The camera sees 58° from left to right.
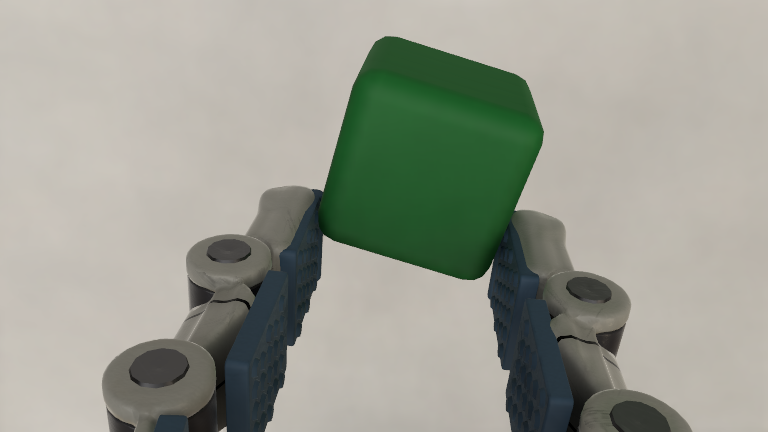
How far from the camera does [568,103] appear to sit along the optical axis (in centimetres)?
29.9

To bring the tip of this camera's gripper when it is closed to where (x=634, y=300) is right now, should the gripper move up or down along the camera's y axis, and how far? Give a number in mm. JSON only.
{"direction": "down", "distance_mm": 28}

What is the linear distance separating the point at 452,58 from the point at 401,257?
0.045 meters

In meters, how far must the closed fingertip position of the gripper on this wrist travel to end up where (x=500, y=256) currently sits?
0.022

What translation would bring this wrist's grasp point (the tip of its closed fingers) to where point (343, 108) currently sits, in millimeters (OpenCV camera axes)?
(-22, -62, 169)

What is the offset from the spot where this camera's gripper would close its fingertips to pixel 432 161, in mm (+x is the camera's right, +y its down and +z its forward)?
(5, -25, -8)

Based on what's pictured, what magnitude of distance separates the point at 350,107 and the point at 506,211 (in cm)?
3.6

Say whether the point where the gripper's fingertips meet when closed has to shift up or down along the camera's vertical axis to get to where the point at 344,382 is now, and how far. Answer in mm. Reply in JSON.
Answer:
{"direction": "down", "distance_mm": 77}

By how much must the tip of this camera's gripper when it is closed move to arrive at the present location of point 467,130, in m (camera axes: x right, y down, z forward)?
(0.011, -0.030, -0.012)

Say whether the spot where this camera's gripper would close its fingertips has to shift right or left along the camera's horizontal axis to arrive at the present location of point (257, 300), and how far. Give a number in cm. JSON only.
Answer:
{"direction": "left", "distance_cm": 2.5}

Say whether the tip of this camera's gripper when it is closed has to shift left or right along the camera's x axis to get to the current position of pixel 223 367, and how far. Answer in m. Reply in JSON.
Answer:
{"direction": "left", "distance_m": 0.030}

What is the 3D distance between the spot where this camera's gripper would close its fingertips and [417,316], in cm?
22.1

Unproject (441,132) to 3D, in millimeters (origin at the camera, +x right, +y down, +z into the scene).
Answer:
(11, -16, 128)

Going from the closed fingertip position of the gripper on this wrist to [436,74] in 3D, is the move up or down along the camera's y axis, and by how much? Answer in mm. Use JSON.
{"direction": "up", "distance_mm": 42}

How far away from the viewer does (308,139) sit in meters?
0.316

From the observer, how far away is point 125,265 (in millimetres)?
356

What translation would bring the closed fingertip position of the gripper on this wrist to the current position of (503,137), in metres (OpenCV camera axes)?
(0.018, -0.029, -0.012)

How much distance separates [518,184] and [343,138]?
3.5 cm

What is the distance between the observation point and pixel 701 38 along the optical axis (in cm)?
28.2

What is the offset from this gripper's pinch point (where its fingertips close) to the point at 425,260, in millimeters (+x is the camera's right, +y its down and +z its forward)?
(4, -5, 2)
